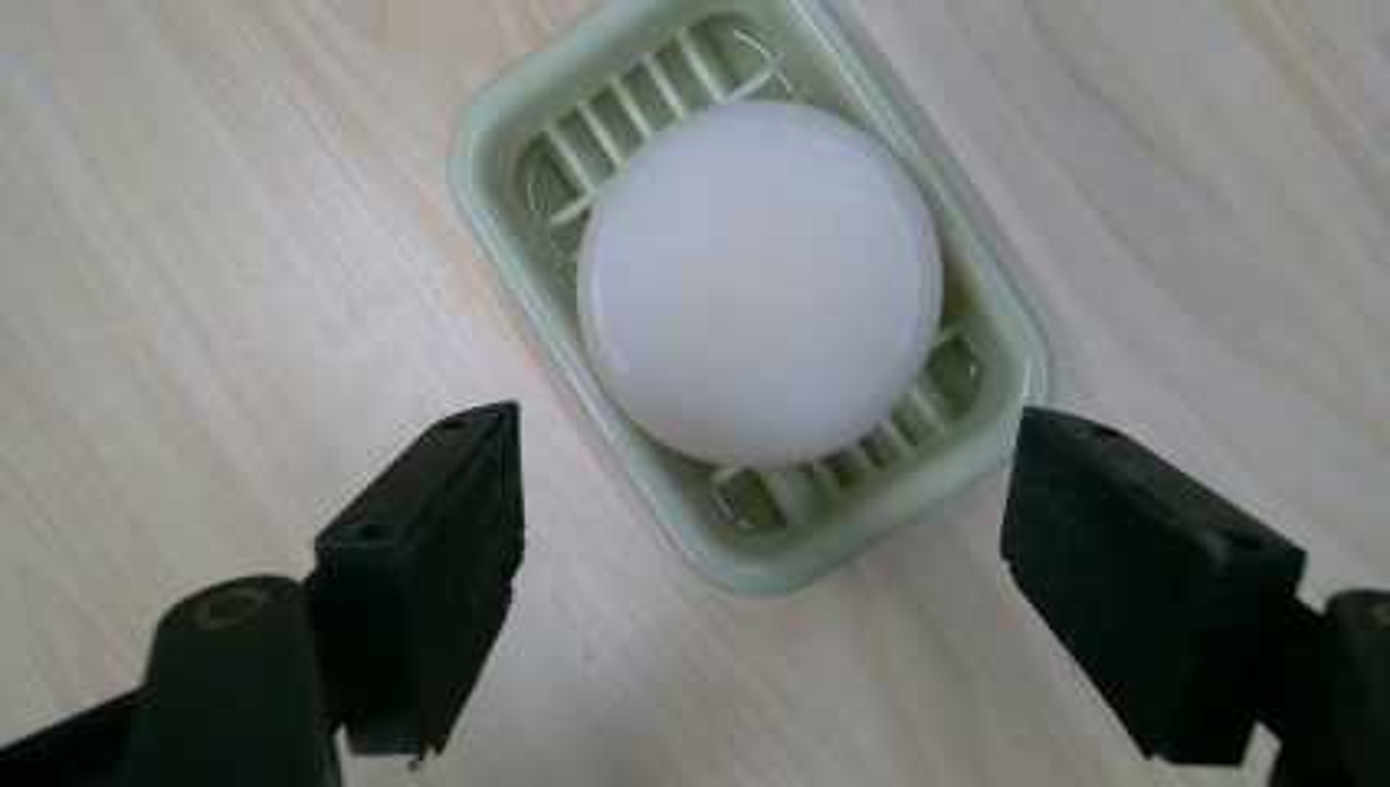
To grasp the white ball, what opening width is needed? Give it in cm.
6.2 centimetres.
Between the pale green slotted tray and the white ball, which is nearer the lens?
The white ball.
